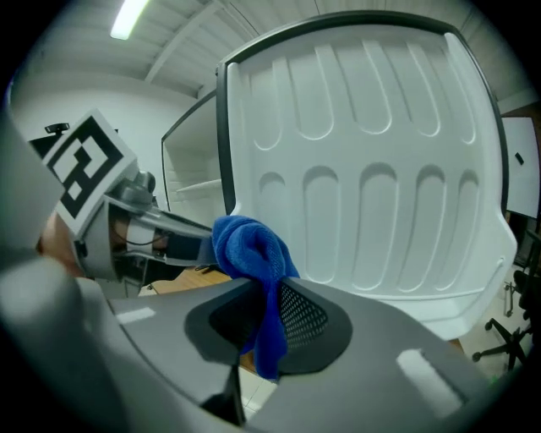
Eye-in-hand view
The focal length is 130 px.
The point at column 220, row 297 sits 6.5 cm from the camera.
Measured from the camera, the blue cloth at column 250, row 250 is 9.4 cm away.
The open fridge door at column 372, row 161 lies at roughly 10.1 cm from the camera.
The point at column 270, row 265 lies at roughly 9.4 cm from the camera.
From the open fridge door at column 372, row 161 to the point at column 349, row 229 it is 7.5 cm.
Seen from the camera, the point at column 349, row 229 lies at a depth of 12.7 cm.
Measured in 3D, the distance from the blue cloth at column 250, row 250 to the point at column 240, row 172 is 10.7 cm.
